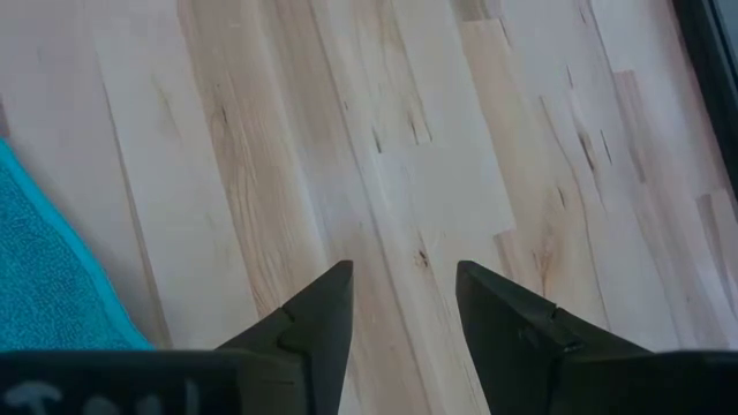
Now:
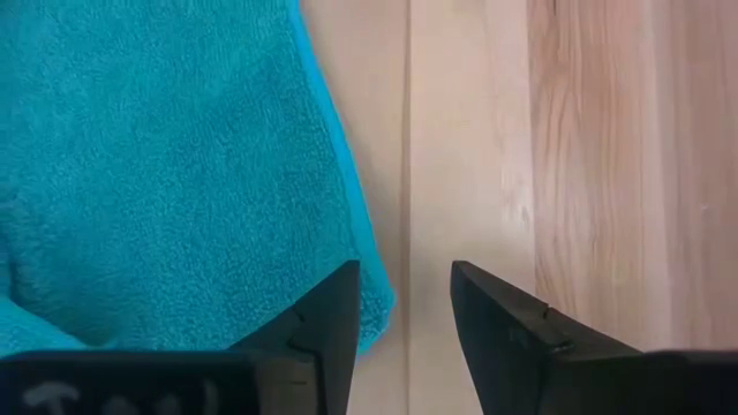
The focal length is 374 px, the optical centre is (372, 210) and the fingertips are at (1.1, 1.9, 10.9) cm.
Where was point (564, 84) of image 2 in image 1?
[243, 171]
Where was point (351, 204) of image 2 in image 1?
[103, 295]
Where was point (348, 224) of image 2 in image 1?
[103, 311]
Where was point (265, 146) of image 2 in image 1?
[9, 271]
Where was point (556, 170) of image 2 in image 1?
[251, 229]
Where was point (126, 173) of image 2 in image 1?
out of view
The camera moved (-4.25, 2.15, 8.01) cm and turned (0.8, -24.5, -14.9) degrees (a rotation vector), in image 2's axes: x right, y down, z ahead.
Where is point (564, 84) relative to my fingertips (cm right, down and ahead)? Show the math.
In image 1: (243, 171)
Lens distortion: small
Without the rotation = (243, 171) rotated by (-0.8, 24.5, 14.9) degrees = (419, 168)
Disparity in x = 419 - 564 = -145 px
Pixels from centre = 419 - 372 = 47 px
Depth = (focal length * move right - pixels from centre * move ahead) / disparity = (374 * (-4.25) - 47 * 8.01) / (-145) = (-1589.5 - 376.47) / (-145) = -1965.97 / (-145) = 13.6 cm
Right of the camera = (x - centre x) * depth / focal length = (564 - 372) * 13.6 / 374 = 7.0 cm
Down from the camera = (y - centre y) * depth / focal length = (84 - 210) * 13.6 / 374 = -4.6 cm
From the fingertips = (right, down, depth) - fingertips = (7.0, -4.6, 13.6) - (1.1, 1.9, 10.9) = (5.9, -6.5, 2.7) cm
Is that point where the fingertips would close? no
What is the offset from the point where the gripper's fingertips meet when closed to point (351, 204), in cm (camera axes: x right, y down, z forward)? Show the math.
In image 1: (103, 295)
Lens distortion: small
Without the rotation = (103, 295) rotated by (-0.8, 24.5, 14.9) degrees = (286, 244)
Disparity in x = 286 - 351 = -65 px
Pixels from centre = 286 - 372 = -86 px
Depth = (focal length * move right - pixels from centre * move ahead) / disparity = (374 * (-4.25) - (-86) * 8.01) / (-65) = (-1589.5 - (-688.86)) / (-65) = -900.64 / (-65) = 13.9 cm
Right of the camera = (x - centre x) * depth / focal length = (351 - 372) * 13.9 / 374 = -0.8 cm
Down from the camera = (y - centre y) * depth / focal length = (204 - 210) * 13.9 / 374 = -0.2 cm
From the fingertips = (right, down, depth) - fingertips = (-0.8, -0.2, 13.9) - (1.1, 1.9, 10.9) = (-1.9, -2.1, 3.0) cm
Is that point where the fingertips would close? no
